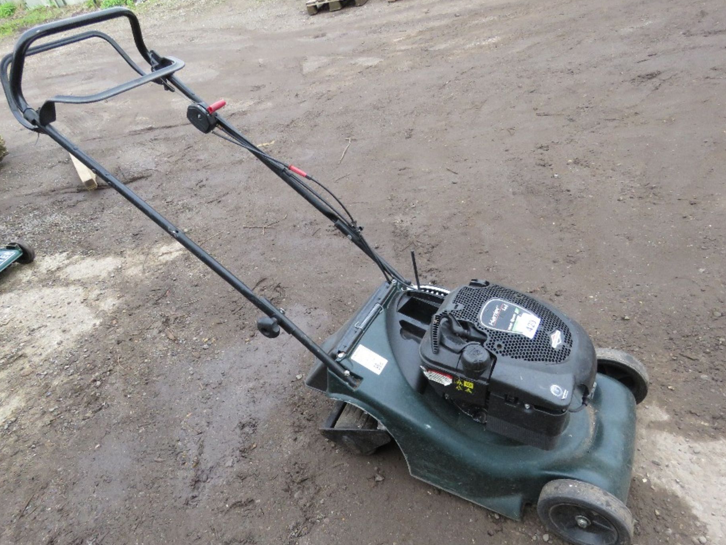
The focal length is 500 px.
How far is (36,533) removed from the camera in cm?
256

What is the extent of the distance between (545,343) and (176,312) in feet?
9.35

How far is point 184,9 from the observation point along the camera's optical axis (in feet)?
39.9

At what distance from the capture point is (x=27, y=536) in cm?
256

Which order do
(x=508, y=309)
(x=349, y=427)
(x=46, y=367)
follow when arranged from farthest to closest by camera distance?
(x=46, y=367) → (x=349, y=427) → (x=508, y=309)

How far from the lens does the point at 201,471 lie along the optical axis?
2.70 m

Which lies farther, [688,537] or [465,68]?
[465,68]

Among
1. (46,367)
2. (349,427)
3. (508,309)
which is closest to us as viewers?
(508,309)

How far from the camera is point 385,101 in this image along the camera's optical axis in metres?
6.13

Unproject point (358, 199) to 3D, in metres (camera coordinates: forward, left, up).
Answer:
(4.60, 0.05, 0.68)

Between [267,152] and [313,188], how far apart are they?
1.11 metres

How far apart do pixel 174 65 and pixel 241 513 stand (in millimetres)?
2147

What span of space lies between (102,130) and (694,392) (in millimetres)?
7440

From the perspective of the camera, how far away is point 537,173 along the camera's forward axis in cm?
440

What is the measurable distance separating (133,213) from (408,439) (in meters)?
4.15

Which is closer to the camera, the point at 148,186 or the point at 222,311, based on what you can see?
the point at 222,311

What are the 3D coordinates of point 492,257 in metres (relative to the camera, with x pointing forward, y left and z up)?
(3.67, -0.96, 0.11)

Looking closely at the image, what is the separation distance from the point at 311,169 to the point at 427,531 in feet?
12.4

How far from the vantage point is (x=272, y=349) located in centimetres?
335

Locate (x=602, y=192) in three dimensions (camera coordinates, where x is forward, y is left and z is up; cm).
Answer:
(404, -194, 65)

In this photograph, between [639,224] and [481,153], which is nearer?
[639,224]

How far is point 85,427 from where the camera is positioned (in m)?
3.06

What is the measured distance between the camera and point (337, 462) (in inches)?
103
